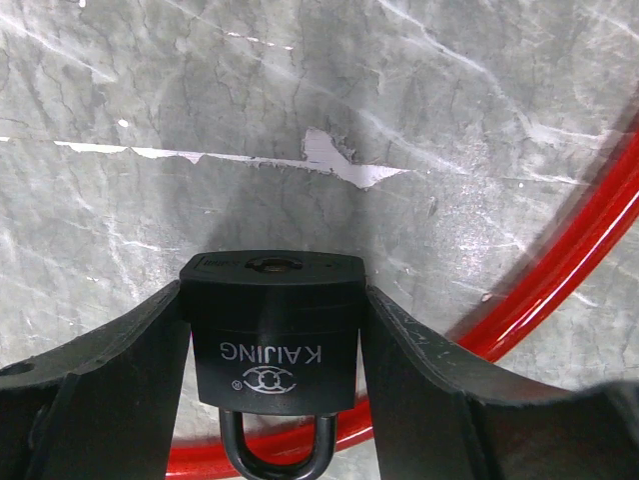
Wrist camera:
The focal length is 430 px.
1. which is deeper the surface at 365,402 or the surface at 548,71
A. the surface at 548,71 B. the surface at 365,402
B. the surface at 365,402
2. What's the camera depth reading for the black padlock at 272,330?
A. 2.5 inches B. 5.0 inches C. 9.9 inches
B. 5.0 inches
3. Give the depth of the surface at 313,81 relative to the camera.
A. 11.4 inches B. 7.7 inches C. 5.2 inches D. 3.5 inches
C. 5.2 inches
